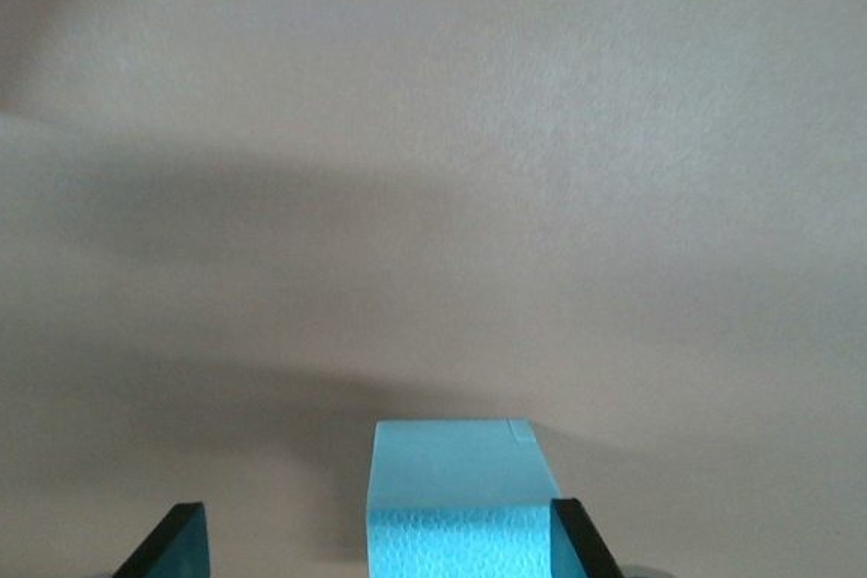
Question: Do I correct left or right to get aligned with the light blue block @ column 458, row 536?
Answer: right

